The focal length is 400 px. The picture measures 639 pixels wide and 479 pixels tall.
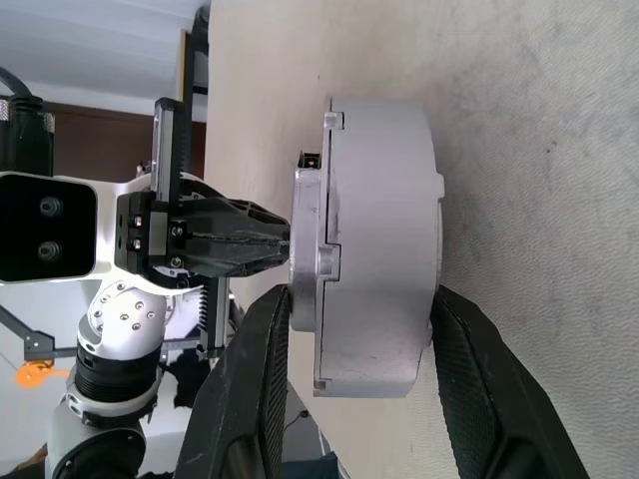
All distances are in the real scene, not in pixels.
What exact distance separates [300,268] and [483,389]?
4.6 centimetres

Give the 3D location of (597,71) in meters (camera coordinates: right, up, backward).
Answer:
(0.065, 0.038, -0.089)

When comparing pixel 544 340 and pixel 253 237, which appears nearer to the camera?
pixel 544 340

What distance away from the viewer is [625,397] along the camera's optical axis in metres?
0.08

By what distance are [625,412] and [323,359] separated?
0.215 feet

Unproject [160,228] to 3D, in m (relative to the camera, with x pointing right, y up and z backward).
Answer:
(-0.063, 0.004, -0.158)

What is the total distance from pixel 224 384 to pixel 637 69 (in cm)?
10.4

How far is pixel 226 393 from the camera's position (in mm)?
64

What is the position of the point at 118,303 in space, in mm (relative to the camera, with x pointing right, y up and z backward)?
(-124, -42, -245)

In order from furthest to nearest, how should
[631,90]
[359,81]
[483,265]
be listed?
1. [359,81]
2. [483,265]
3. [631,90]

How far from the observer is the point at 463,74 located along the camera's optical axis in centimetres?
12.6

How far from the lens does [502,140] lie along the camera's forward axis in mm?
112

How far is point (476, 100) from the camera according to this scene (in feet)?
0.40

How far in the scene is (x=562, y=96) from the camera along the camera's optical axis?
0.315 feet

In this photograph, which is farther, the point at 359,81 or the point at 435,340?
the point at 359,81

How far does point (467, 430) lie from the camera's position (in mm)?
71

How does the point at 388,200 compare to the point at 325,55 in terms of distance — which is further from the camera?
the point at 325,55

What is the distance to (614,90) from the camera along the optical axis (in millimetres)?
85

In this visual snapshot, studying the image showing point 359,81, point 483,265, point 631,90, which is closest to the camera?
point 631,90

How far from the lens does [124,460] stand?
309mm

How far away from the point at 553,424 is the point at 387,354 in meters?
0.04

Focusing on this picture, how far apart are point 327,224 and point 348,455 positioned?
15.6cm

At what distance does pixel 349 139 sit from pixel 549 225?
56mm
